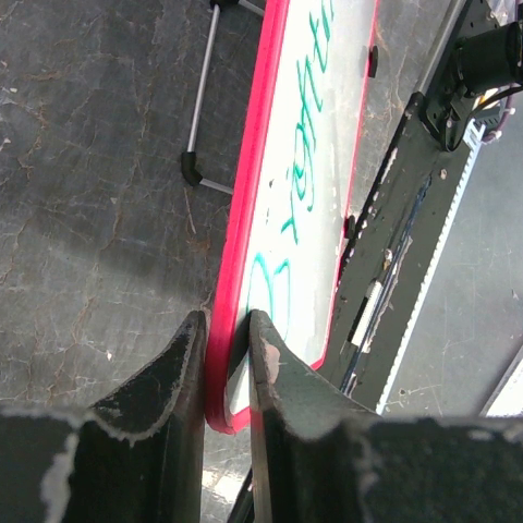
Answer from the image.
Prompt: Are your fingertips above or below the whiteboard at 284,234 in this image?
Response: Below.

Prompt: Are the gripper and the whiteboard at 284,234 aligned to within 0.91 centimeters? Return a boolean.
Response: False

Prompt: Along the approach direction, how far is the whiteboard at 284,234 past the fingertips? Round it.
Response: 4 centimeters.

